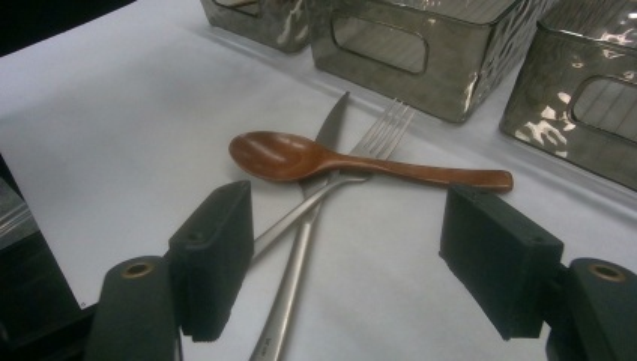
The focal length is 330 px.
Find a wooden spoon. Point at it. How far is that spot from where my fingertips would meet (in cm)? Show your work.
Where the fingertips would meet: at (343, 199), depth ≈ 11.2 cm
Wooden spoon: at (280, 157), depth ≈ 21.8 cm
Ahead = object depth − fingertip depth = 21.8 − 11.2 = 10.6 cm
Right of the fingertips ≈ -3.4 cm
Down from the fingertips ≈ -2.2 cm
Straight-line distance = √(ahead² + right² + down²) = √(10.6² + (-3.4)² + (-2.2)²) = 11.3 cm
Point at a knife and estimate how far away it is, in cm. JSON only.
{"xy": [277, 319], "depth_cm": 16.8}
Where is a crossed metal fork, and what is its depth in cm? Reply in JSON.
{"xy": [379, 142], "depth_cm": 23.9}
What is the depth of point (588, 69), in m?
0.166
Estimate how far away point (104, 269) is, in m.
0.202
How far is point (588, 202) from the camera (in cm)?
19.0
